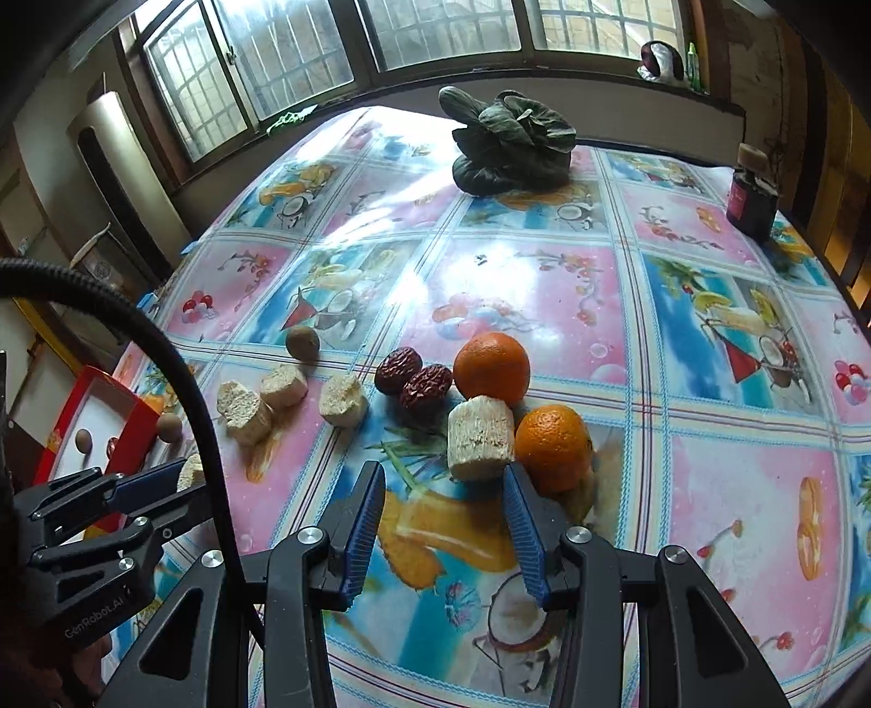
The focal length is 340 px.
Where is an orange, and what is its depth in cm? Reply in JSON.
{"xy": [491, 365], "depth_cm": 13.8}
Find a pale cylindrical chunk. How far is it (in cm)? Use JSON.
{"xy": [482, 421], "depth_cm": 12.7}
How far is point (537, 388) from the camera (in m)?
0.159
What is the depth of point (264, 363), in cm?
21.6
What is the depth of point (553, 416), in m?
0.119
